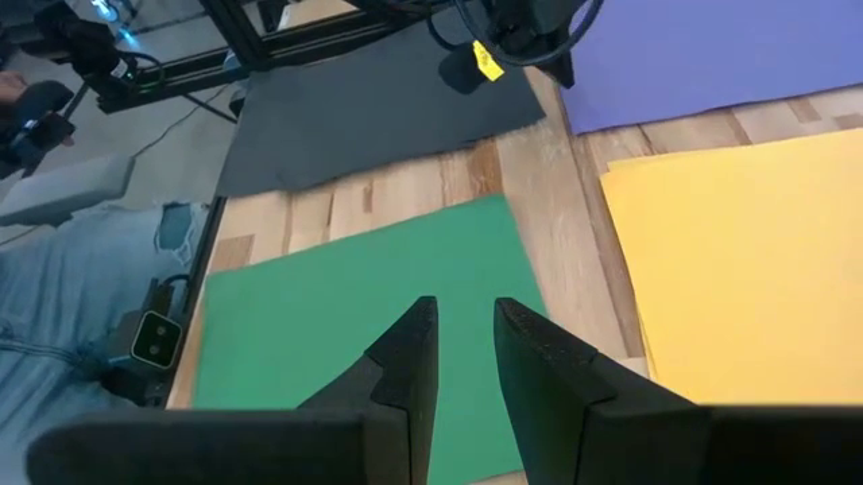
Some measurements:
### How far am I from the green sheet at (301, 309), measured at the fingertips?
Looks like 12.8 inches.

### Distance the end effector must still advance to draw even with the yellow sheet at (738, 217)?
9.5 inches more.

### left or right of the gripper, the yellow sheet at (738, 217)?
Looks like right.

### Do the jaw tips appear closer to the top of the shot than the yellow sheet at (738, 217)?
No.

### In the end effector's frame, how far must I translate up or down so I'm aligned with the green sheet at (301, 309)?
It's 5.6 inches down.

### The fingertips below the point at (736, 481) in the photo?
No.

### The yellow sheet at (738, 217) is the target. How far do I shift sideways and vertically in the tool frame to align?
You'd move 9.3 inches right and 1.8 inches down.

